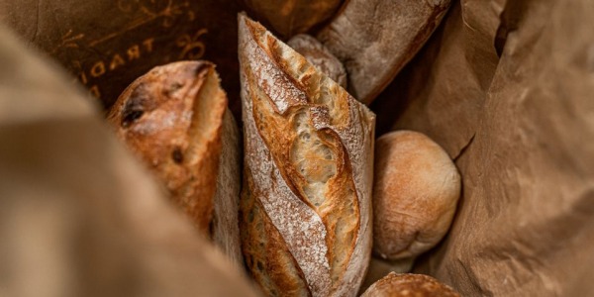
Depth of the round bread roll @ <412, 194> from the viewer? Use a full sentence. The scene depth at the round bread roll @ <412, 194> is 25.1 inches.
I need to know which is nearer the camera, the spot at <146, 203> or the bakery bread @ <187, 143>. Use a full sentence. Between the spot at <146, 203> and the bakery bread @ <187, 143>, the one closer to the camera is the spot at <146, 203>.
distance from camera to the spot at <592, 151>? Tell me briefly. The depth of the spot at <592, 151> is 19.4 inches.
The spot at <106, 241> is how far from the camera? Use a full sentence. The range from the camera to the spot at <106, 241> is 16.5 inches.
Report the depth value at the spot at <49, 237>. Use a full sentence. The spot at <49, 237> has a depth from the camera of 16.2 inches.
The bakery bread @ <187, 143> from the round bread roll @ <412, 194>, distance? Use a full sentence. The Euclidean distance from the bakery bread @ <187, 143> to the round bread roll @ <412, 194> measures 7.8 inches.
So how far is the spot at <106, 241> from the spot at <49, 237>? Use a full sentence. The straight-line distance between the spot at <106, 241> and the spot at <49, 237> is 1.0 inches.
